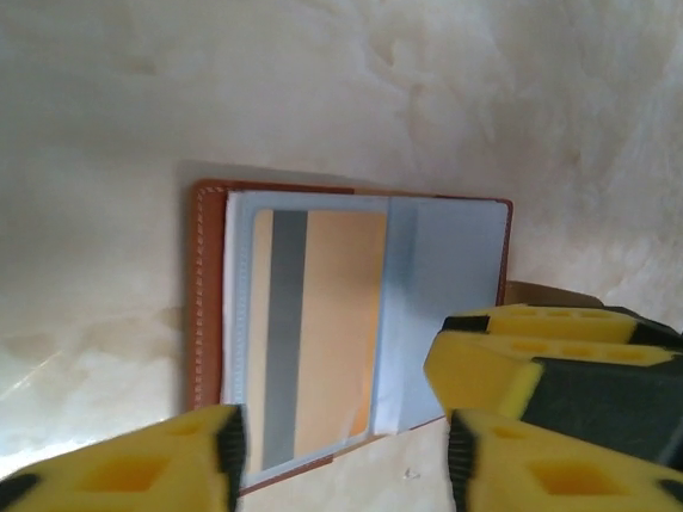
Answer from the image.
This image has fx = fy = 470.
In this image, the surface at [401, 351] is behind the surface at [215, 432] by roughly 10.8 cm.
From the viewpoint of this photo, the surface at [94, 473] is 6.9 cm away.
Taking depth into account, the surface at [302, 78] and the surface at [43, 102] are 7.4 cm apart.
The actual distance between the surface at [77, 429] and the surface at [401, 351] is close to 11.4 cm.
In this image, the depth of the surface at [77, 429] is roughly 12.6 cm.
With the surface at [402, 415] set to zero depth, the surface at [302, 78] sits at -4.6 cm.
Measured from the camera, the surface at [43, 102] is 11.0 cm away.
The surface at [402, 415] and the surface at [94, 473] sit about 14.7 cm from each other.
